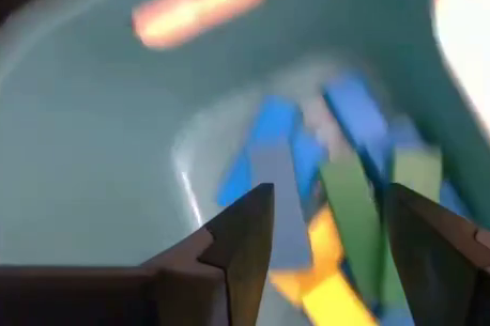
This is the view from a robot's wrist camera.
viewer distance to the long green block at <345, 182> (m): 0.189
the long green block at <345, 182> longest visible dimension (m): 0.071
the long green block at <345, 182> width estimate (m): 0.022
